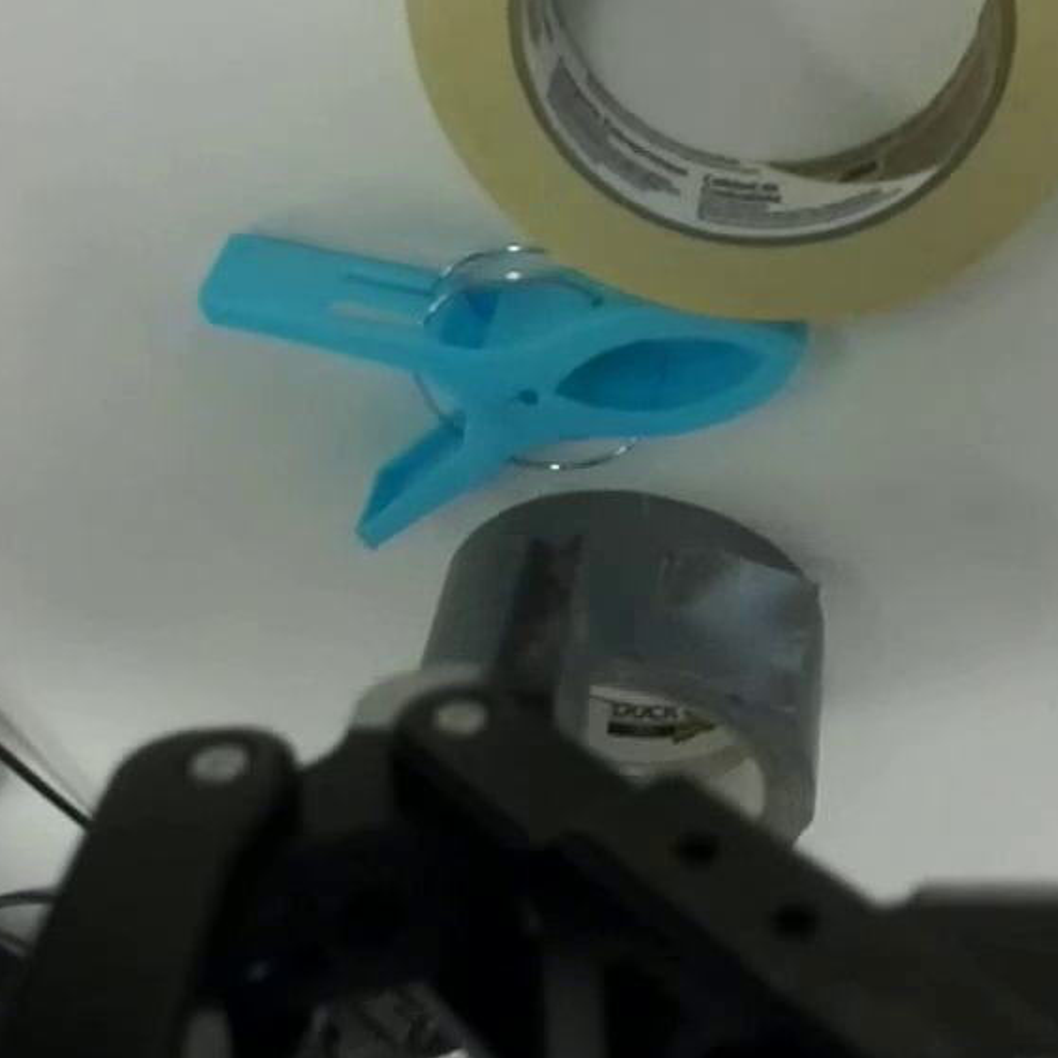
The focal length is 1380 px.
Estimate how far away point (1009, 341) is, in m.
0.298
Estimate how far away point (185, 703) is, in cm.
43.0
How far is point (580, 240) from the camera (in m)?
0.258
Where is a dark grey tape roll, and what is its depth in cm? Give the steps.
Pixel: (625, 603)
Endpoints: (458, 552), (817, 703)
Span in the image = sqrt((817 - 458)^2 + (703 - 552)^2) = 389 px
Real span ≈ 9.8 cm
Depth = focal length * real span / span in the image = 1380 * 9.8 / 389 = 34.8 cm
